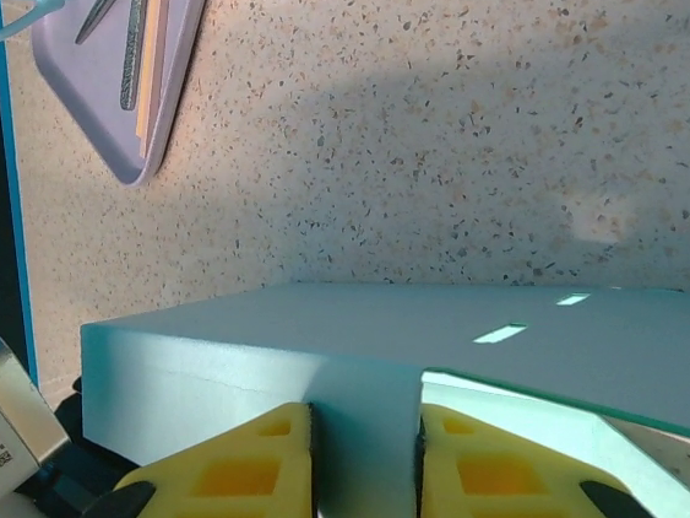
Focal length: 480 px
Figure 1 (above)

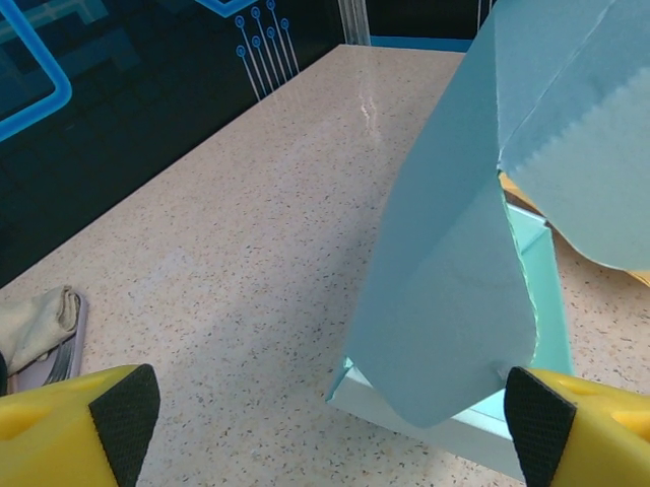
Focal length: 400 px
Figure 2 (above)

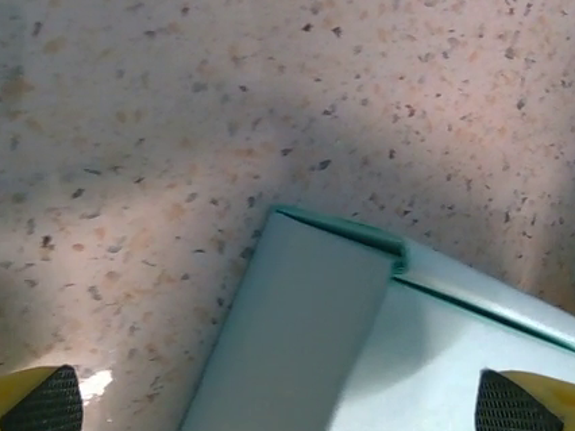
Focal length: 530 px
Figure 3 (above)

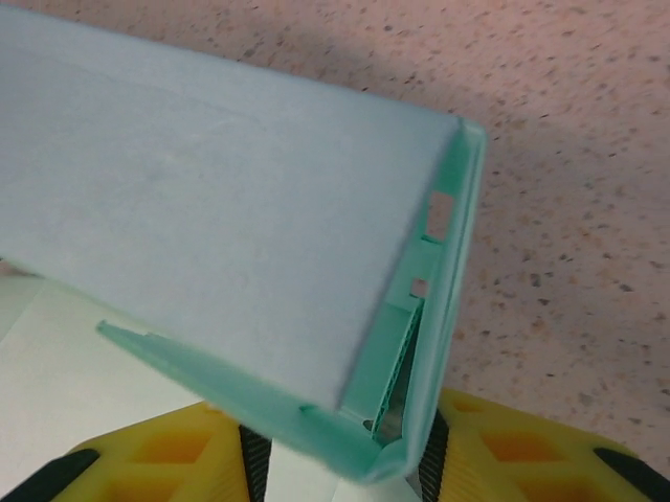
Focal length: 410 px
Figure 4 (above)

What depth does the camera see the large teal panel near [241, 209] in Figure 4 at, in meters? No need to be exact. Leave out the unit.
0.06
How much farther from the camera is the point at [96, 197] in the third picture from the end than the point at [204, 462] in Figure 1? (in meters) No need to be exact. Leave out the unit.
0.48
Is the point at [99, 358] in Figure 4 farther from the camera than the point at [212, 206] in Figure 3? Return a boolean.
True
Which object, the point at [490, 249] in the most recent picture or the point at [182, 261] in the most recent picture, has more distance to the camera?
point at [490, 249] in the most recent picture
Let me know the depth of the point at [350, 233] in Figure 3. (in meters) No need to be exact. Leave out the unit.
0.10
